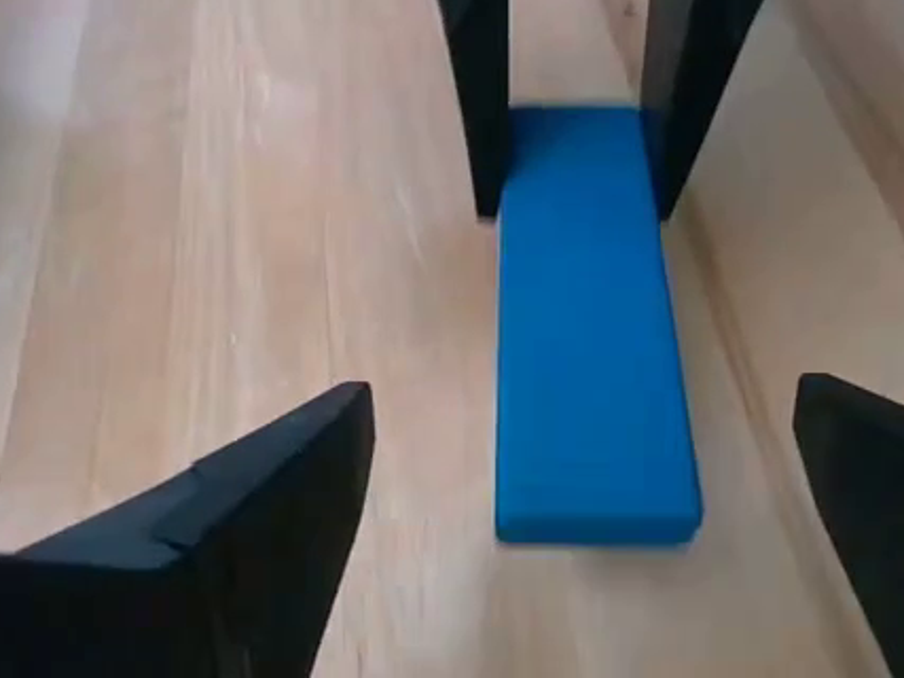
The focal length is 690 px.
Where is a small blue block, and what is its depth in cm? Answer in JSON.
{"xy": [595, 469], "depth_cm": 9.9}
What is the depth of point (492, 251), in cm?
17.6
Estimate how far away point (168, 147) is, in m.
0.221
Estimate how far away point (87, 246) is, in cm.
20.7
